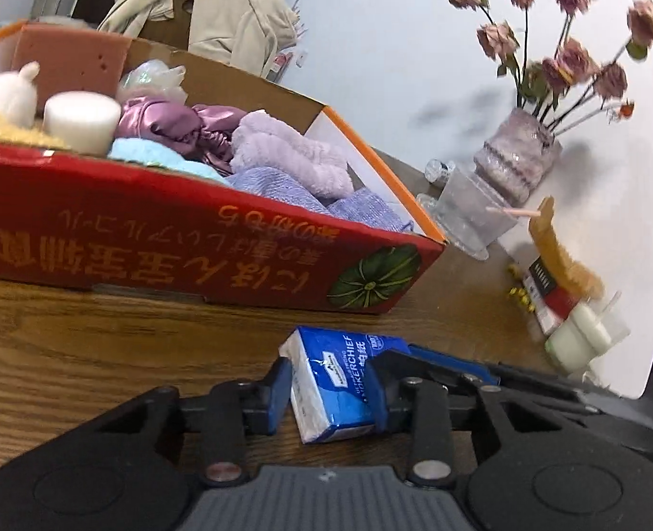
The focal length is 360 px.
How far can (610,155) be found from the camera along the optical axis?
0.495 metres

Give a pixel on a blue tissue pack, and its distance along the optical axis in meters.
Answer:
(331,406), 0.137 meters

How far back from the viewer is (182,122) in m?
0.216

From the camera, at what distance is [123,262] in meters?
0.132

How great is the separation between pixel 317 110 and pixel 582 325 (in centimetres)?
40.1

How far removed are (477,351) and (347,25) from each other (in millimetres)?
1510

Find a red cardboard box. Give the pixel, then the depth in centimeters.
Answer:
[178,248], 13.8 centimeters

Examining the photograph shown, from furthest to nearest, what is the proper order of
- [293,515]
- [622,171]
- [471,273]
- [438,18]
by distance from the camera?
[438,18]
[622,171]
[471,273]
[293,515]

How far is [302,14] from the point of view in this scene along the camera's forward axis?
170.3cm

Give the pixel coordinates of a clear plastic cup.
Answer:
(469, 219)

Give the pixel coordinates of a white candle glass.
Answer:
(579, 339)

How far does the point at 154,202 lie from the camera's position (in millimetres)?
117

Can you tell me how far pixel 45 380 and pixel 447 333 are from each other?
27.9 centimetres

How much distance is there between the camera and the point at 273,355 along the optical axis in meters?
0.172

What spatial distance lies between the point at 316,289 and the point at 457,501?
0.496ft

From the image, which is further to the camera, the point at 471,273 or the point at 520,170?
the point at 520,170

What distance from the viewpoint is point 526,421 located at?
0.078 meters

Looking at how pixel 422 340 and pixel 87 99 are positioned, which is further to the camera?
pixel 422 340

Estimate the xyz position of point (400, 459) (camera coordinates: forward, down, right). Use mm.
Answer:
(162, 99, 38)

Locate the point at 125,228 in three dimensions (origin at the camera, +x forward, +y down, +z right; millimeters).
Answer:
(120, -15, -76)

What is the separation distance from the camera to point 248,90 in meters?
0.305
